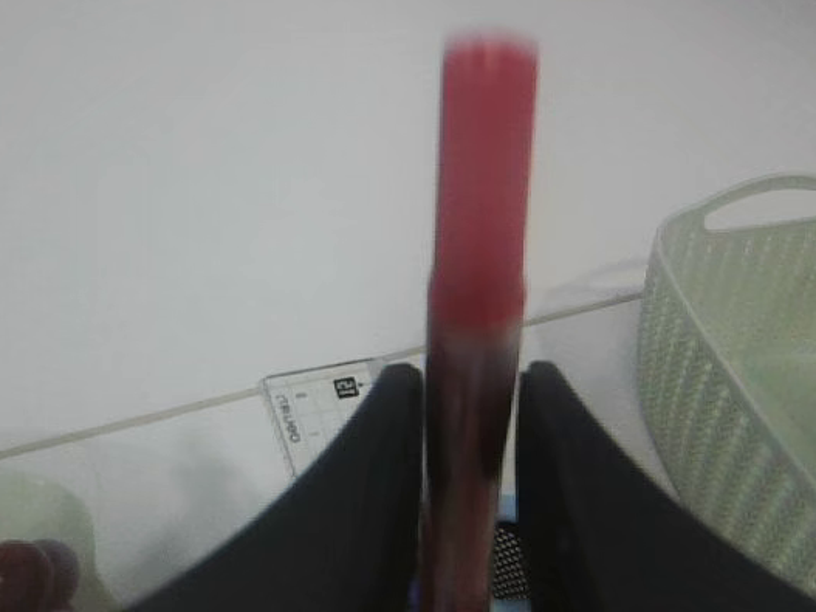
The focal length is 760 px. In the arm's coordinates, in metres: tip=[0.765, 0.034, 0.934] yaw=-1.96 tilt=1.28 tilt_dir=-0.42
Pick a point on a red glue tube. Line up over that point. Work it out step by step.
Red glue tube: pixel (480, 256)
Going straight down, the gripper lands at: (471, 414)
Gap right in the image: about -0.003 m
Gap up in the image: about -0.001 m
Image right, in the arm's axes = (cos(yaw), sin(yaw)) = (cos(-1.96), sin(-1.96)) = (-0.379, -0.925)
Image up, in the arm's axes = (-sin(yaw), cos(yaw)) = (0.925, -0.379)
Move = gap right * image right + gap up * image up = -0.003 * (-0.379, -0.925) + (-0.001) * (0.925, -0.379) = (0.000, 0.003) m
Goal = tip + move = (0.765, 0.034) + (0.000, 0.003) = (0.765, 0.037) m
Length of the move = sqrt(0.000^2 + 0.003^2) = 0.003 m
Lined up already (within 0.02 m)? 0.003 < 0.02, so yes
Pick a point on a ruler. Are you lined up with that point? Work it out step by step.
Ruler: pixel (324, 403)
Going straight down, the gripper lands at: (471, 414)
Gap right in the image: about -0.045 m
Gap up in the image: about 0.143 m
Image right, in the arm's axes = (cos(yaw), sin(yaw)) = (cos(-1.96), sin(-1.96)) = (-0.379, -0.925)
Image up, in the arm's axes = (-sin(yaw), cos(yaw)) = (0.925, -0.379)
Move = gap right * image right + gap up * image up = -0.045 * (-0.379, -0.925) + 0.143 * (0.925, -0.379) = (0.149, -0.013) m
Goal = tip + move = (0.765, 0.034) + (0.149, -0.013) = (0.914, 0.021) m
Length of the move = sqrt(0.149^2 + (-0.013)^2) = 0.150 m
Lined up (within 0.02 m)? 0.150 >= 0.02, so no
